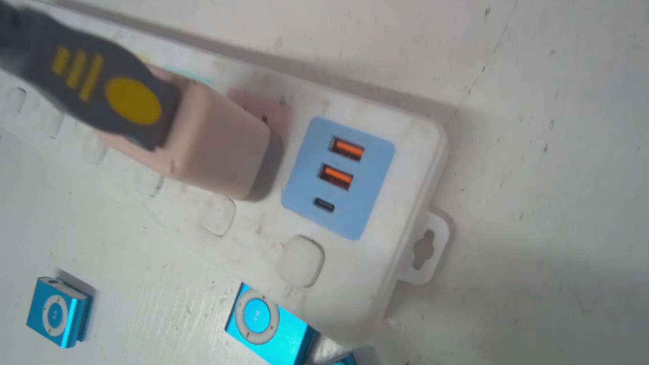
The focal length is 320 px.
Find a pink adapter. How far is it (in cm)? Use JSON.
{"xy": [213, 152], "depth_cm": 10.0}
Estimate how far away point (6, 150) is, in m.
0.242
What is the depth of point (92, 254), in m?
0.196
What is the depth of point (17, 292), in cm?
21.8
